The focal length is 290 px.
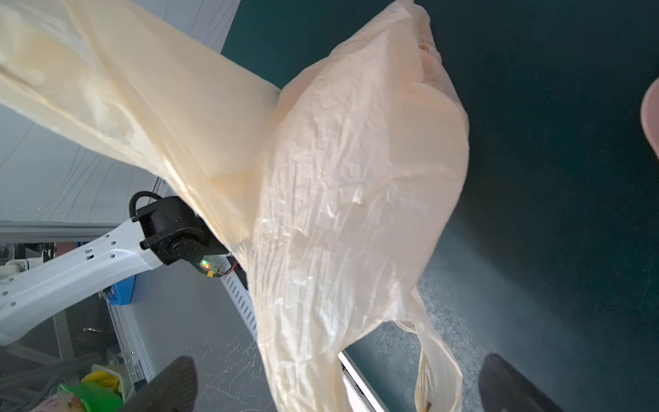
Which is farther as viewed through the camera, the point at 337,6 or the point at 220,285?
the point at 220,285

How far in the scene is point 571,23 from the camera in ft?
0.894

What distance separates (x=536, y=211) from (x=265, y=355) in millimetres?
276

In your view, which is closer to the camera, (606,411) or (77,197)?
(606,411)

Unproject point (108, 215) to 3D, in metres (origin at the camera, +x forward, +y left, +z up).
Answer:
(0.742, 0.559, -0.024)

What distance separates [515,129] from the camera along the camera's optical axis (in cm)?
29.3

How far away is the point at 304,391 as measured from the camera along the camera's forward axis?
0.121m

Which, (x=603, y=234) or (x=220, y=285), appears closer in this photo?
(x=603, y=234)

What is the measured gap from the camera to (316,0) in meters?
0.470

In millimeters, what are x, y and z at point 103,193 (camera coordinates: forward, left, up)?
(697, 538, 28)

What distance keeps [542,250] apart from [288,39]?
471 millimetres

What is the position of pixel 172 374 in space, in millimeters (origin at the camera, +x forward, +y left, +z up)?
(86, 46, -46)

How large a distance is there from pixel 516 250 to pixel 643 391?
129mm

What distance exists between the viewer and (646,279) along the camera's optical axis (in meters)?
0.229

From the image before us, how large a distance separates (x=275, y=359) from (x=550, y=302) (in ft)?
0.871

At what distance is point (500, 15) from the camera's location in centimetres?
30.9

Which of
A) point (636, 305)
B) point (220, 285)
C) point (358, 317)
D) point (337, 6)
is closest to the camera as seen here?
point (358, 317)

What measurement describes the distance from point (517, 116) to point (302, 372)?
304mm

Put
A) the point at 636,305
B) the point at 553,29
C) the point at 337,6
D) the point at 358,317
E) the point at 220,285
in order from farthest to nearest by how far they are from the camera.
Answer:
the point at 220,285 → the point at 337,6 → the point at 553,29 → the point at 636,305 → the point at 358,317

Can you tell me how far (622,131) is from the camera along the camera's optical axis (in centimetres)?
24.6

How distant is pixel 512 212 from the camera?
0.289 metres

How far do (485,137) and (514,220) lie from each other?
8.6 centimetres

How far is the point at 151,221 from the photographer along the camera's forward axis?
1.338 ft
